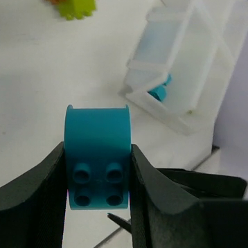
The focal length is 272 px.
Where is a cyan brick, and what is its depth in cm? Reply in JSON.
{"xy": [96, 165], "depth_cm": 12.4}
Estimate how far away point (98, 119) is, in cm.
12.7
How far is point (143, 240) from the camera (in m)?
0.08
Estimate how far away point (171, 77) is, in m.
0.50
